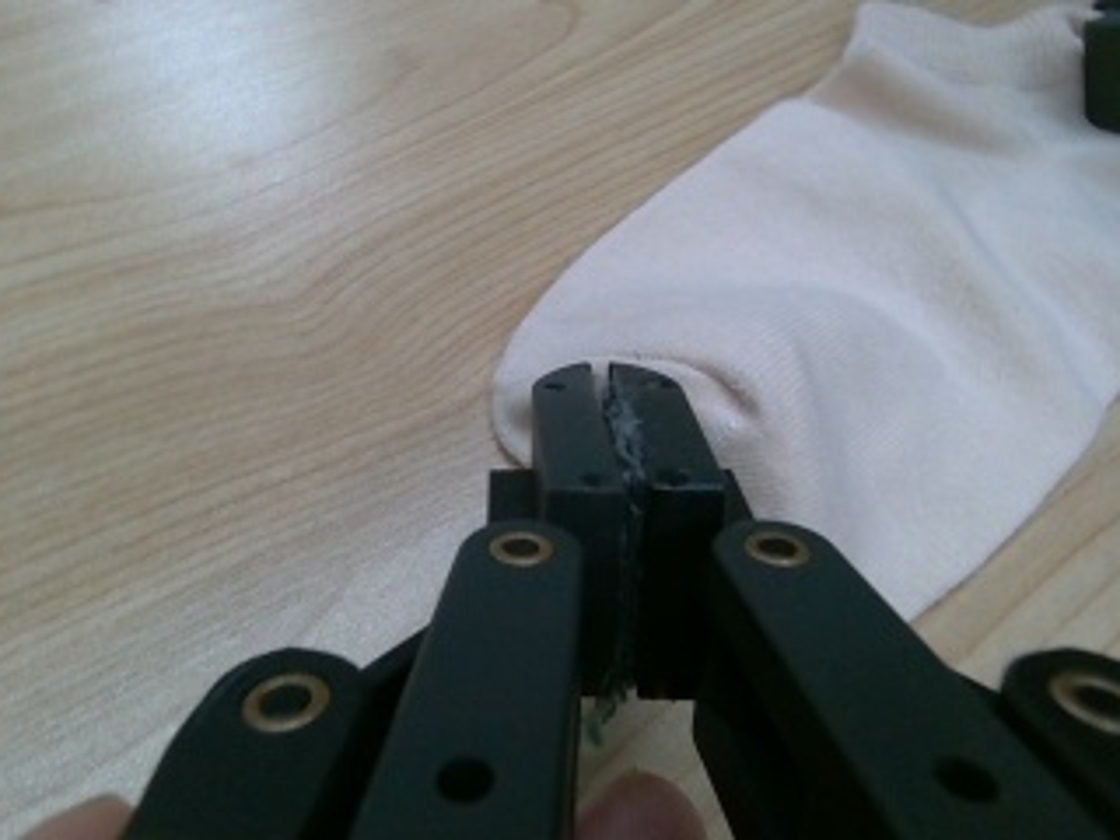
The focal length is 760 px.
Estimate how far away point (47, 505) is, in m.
0.10
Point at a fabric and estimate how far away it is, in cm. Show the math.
Location: (904, 281)
Edges: (731, 140), (1070, 464)
Size in the image = √((1070 − 731)² + (464 − 140)²) = 469 px
True size ≈ 8.5 cm
Depth = focal length × true size / size in the image = 760 × 8.5 / 469 = 13.8 cm
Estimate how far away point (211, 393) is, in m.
0.12
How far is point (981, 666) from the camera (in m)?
0.10
